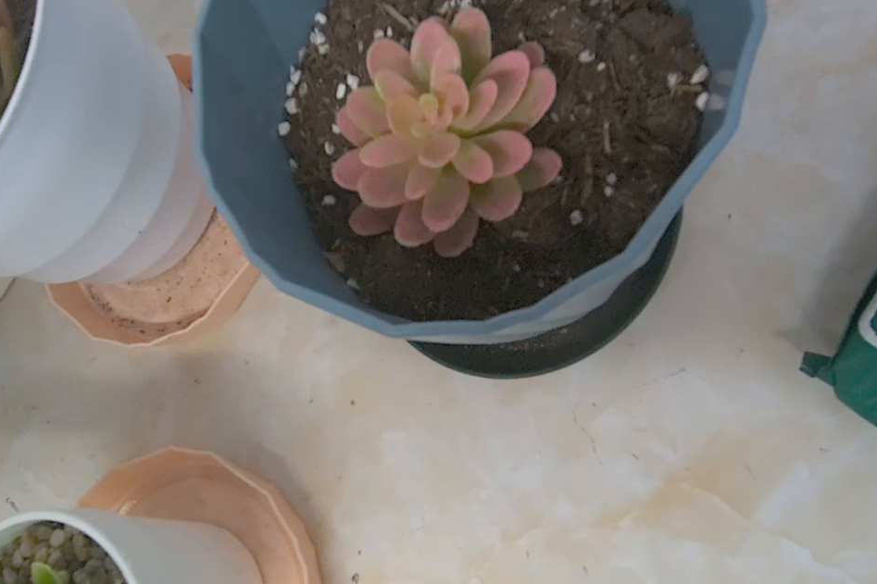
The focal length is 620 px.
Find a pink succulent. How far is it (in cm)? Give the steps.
Position in the image: (445, 162)
Endpoints: (335, 180), (555, 91)
Apparent size = sqrt((555 - 335)^2 + (180 - 91)^2) = 237 px
Actual size ≈ 6.3 cm
Depth = focal length * actual size / apparent size = 620 * 6.3 / 237 = 16.5 cm
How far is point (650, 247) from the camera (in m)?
0.132
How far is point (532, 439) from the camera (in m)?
0.247
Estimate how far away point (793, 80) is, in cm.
23.6
